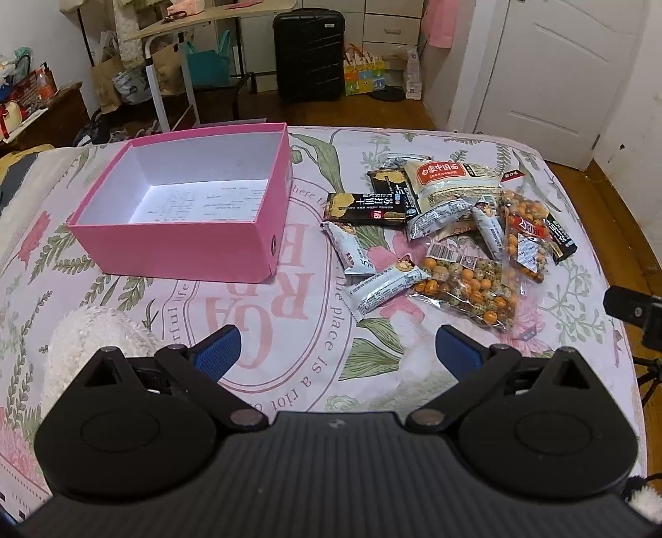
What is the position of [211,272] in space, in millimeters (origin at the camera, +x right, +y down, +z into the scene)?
(-152, 21, 363)

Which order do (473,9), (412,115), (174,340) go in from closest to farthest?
(174,340) < (473,9) < (412,115)

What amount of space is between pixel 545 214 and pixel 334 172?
0.38 m

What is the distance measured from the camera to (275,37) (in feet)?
4.20

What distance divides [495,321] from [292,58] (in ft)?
5.21

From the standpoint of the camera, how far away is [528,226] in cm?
38.5

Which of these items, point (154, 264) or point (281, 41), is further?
point (281, 41)

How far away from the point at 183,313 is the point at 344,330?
0.20 metres

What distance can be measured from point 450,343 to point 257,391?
9.47 inches

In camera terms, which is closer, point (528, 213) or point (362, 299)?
point (362, 299)

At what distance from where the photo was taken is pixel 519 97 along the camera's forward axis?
114.6cm

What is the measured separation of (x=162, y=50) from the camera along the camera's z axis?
113.2 centimetres

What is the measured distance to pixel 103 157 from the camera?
592 millimetres

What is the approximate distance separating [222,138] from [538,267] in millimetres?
502

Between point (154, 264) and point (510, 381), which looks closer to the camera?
point (510, 381)

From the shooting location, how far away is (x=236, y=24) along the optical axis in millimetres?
1170

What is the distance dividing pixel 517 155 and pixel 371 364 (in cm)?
56.9

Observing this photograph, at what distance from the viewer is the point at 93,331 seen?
22.1cm

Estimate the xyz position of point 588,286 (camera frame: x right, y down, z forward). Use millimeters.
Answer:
(409, 50, 369)

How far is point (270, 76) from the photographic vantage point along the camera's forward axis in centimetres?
162.3

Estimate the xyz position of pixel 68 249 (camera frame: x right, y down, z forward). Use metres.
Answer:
(-0.482, -0.010, 0.404)

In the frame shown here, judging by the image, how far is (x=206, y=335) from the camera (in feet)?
1.07

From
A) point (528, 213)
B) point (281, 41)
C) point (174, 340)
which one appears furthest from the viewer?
point (281, 41)
